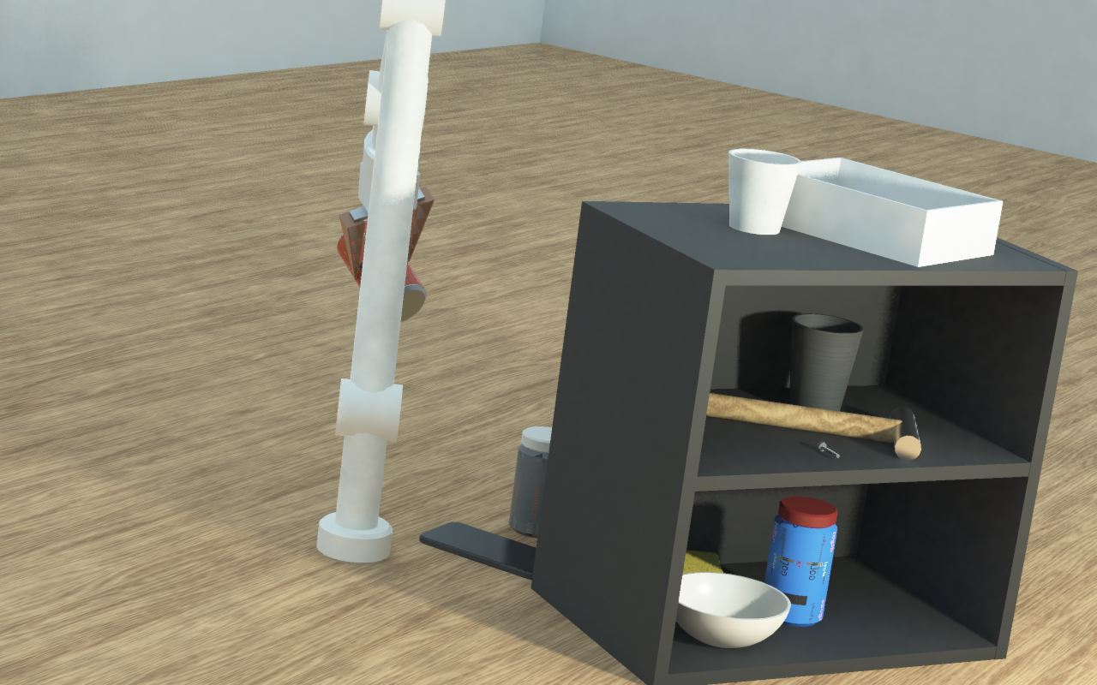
**Is the hammer at (823, 421) at less than 130 cm from the camera?
Options: Yes | No**
No

**Distance from the hammer at (823, 421) to the phone at (482, 547)?
Options: 43 cm | 18 cm | 27 cm**
43 cm

**How far is the bin at (888, 218) from where the picture was taken?
Options: 694 cm | 415 cm | 248 cm**
248 cm

**Work out how far the phone at (482, 547) is from the camera's viewpoint.
Options: 171 cm | 276 cm | 106 cm**
276 cm

**Distance between the bin at (888, 218) and the spot at pixel (615, 522) please
Options: 69 cm | 15 cm | 24 cm | 41 cm**
41 cm

**I want to know how far the spot at pixel (707, 333) is from the camera.
Options: 236 cm | 108 cm | 23 cm | 49 cm**
236 cm

**What's the distance to the cup at (822, 360) from the camera position?
Options: 263 cm | 166 cm**
263 cm

